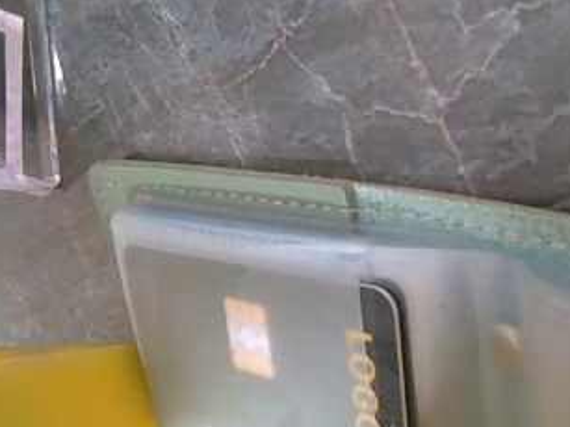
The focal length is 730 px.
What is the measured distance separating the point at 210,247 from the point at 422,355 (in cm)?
3.6

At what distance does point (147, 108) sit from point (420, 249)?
5.8cm

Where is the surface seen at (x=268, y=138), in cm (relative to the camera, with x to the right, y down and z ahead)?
(-0.2, -1.0, 10.1)

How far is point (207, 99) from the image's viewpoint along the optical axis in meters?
0.108

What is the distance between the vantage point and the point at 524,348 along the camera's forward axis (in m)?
0.074

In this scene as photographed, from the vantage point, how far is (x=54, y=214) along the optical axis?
0.153 meters

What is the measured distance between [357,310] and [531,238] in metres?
0.024

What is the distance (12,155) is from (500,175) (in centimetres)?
9.6

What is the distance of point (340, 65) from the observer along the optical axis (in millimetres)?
88

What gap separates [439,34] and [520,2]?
1.0 centimetres

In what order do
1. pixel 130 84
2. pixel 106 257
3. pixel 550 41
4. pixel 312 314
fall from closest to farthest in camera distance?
pixel 550 41 → pixel 312 314 → pixel 130 84 → pixel 106 257

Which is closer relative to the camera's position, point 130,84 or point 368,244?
point 368,244

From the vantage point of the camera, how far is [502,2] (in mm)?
71

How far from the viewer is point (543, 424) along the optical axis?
0.074 m

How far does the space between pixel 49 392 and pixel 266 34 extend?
62 mm

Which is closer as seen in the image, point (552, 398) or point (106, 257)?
point (552, 398)

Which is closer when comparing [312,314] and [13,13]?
[312,314]

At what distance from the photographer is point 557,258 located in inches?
2.76

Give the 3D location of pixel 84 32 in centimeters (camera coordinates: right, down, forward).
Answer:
(-3.2, -2.9, 12.6)

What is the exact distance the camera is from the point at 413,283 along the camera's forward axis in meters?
0.081

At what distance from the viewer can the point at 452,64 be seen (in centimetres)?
7.7

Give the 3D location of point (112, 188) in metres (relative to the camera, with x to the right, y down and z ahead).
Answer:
(-0.029, -0.004, 0.131)

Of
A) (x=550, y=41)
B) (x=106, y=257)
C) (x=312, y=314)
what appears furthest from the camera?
(x=106, y=257)
